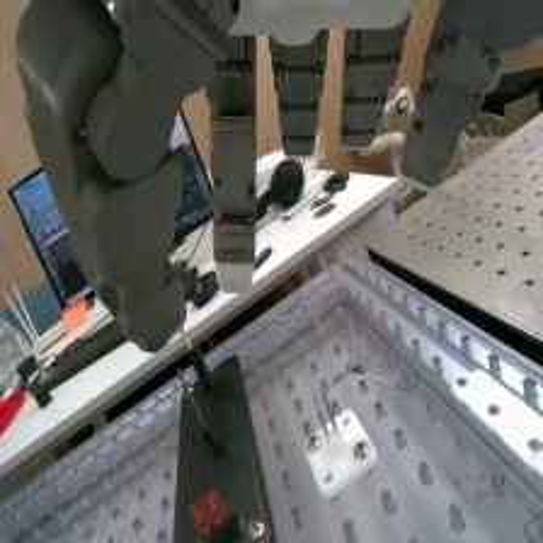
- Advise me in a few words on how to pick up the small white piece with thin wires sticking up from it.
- Grip its sides, avoiding the wires.
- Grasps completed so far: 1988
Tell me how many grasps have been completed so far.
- So far, 1988 grasps have been completed.
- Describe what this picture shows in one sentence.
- A dark grey robotic hand reaches over a clear perforated plastic bin holding a long dark plate and a small white block, with a cluttered white desk and monitors behind it.
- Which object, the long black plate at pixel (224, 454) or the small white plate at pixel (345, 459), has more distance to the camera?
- Checking the long black plate at pixel (224, 454) against the small white plate at pixel (345, 459), the farther from the camera turns out to be the long black plate.
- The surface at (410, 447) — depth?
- In this image, the depth of the surface at (410, 447) is roughly 20.0 cm.
